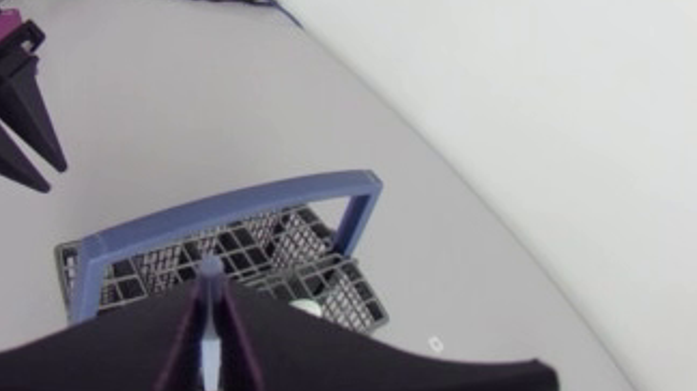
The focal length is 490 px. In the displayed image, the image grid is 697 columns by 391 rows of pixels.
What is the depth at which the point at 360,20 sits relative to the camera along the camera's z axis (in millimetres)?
893

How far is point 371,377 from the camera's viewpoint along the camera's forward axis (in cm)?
5.3

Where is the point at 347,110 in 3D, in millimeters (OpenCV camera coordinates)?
(0, -141, 816)

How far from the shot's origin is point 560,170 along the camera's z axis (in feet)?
2.210

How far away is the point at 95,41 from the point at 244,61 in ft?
0.860

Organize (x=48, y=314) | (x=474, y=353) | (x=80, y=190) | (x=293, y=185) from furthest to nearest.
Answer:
(x=474, y=353) > (x=80, y=190) > (x=48, y=314) > (x=293, y=185)

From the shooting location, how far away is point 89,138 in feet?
1.806

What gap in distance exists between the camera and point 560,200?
2.237 ft

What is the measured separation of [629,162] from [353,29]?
1.849ft

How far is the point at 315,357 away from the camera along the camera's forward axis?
6.1cm

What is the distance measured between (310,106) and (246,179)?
0.751ft

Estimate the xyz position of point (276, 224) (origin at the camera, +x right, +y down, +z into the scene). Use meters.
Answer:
(-0.059, 0.024, 0.400)

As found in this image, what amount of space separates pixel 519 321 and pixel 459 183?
25.4cm

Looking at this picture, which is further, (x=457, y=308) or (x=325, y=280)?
(x=457, y=308)

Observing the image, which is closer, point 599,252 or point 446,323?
point 446,323

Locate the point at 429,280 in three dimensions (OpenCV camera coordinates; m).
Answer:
(0.103, 0.105, 0.602)

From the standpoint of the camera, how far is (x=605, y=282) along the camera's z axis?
2.113 feet

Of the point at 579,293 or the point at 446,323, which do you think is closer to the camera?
the point at 446,323

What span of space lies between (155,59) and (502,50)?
552 millimetres

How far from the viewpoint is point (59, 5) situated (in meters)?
0.761

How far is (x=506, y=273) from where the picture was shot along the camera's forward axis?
0.666m

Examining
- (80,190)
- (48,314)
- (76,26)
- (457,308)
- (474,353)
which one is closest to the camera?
(48,314)

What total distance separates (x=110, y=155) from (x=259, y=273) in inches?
12.11
